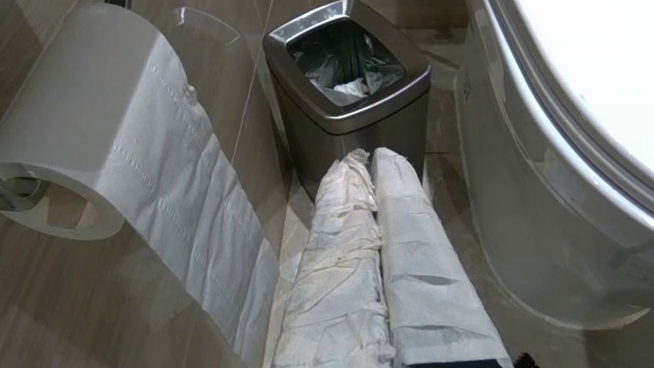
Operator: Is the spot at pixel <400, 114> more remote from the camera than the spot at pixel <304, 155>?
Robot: nope
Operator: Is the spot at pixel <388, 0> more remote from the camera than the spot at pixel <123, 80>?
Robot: yep
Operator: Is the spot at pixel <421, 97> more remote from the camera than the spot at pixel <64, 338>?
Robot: yep
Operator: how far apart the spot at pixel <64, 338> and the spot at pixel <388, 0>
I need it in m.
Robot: It's about 1.032 meters.
